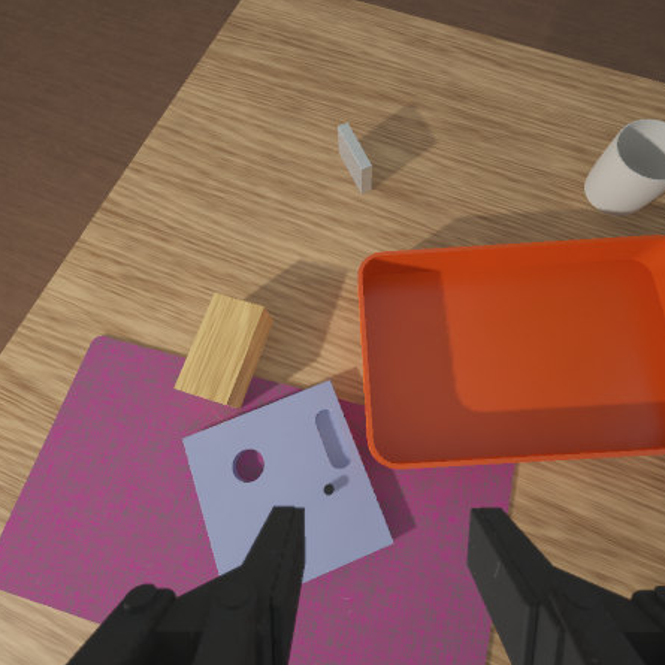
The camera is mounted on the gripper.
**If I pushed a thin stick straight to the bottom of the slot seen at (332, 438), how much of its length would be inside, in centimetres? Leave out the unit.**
0.7

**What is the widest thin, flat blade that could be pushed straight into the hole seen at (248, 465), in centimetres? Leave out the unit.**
3.2

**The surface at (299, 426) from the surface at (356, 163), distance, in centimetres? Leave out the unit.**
30.2

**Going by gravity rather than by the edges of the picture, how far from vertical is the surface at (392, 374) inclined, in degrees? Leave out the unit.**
90

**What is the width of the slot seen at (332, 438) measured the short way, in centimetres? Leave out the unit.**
2.2

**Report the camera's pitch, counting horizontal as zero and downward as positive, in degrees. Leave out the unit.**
71

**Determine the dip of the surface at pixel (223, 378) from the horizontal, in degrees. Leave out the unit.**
0

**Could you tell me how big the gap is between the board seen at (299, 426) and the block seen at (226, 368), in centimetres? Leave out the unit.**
0.9

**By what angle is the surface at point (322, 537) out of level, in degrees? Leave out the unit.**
0

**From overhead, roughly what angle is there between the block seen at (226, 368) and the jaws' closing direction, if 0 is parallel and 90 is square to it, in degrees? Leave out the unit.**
74

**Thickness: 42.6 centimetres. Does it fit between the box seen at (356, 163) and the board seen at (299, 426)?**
no

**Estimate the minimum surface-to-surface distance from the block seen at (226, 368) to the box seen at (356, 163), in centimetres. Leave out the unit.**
19.3

